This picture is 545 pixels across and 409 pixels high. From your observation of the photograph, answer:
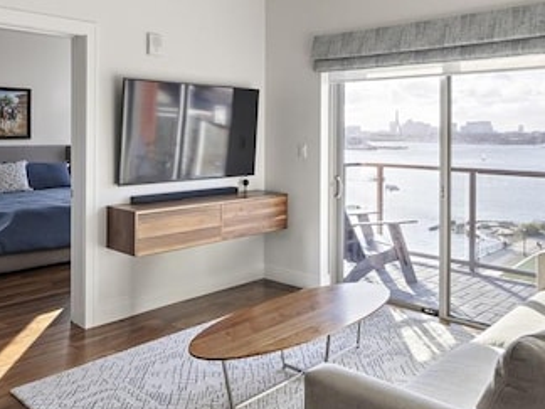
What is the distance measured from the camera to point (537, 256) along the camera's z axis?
3681 millimetres

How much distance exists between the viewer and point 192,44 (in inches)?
187

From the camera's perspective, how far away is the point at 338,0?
15.4ft

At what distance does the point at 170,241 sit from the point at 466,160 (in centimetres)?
217

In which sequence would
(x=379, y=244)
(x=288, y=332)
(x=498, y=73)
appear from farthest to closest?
1. (x=379, y=244)
2. (x=498, y=73)
3. (x=288, y=332)

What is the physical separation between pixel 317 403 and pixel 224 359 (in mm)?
1057

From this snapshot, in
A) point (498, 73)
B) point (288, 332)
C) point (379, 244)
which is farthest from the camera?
point (379, 244)

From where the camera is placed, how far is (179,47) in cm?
467

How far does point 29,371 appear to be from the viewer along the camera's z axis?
11.2 feet

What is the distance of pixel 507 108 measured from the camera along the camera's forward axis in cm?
388

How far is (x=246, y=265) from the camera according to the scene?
5.39 m

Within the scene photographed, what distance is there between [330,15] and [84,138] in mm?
2120

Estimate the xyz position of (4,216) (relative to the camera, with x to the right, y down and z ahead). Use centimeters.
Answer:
(-243, 11, 556)

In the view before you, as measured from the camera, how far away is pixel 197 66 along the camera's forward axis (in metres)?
4.80

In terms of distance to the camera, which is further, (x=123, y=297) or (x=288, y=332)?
(x=123, y=297)

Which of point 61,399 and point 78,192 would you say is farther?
point 78,192

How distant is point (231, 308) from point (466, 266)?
1800 millimetres

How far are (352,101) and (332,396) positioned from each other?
3.61m

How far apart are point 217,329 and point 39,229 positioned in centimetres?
341

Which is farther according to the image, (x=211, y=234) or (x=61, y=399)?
(x=211, y=234)

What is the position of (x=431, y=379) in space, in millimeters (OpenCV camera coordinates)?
(587, 646, 2153)

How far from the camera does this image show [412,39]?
4.18 meters

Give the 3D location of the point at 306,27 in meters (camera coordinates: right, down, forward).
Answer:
(0.29, -1.45, 4.95)
